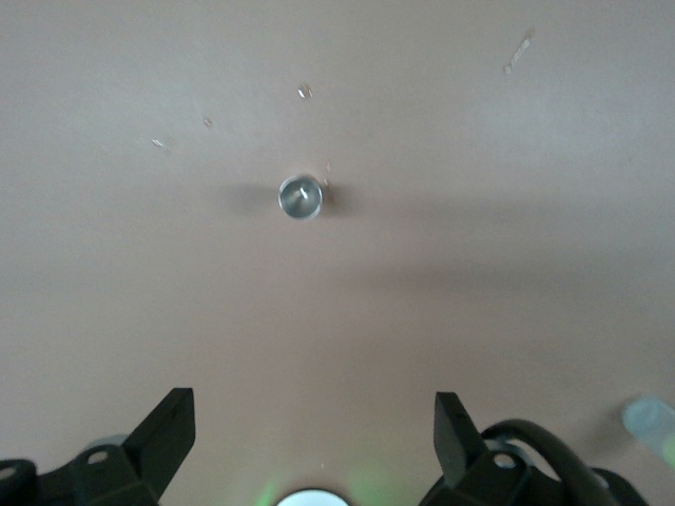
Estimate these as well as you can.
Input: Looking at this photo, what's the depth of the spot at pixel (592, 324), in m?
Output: 0.641 m
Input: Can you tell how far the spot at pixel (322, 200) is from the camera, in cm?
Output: 56.9 cm
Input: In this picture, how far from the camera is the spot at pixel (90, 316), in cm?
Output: 59.6 cm
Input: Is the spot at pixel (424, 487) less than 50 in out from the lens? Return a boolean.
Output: true
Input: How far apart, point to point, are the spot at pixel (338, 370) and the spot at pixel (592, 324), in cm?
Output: 40.8 cm
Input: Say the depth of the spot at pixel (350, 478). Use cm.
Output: 68.9 cm
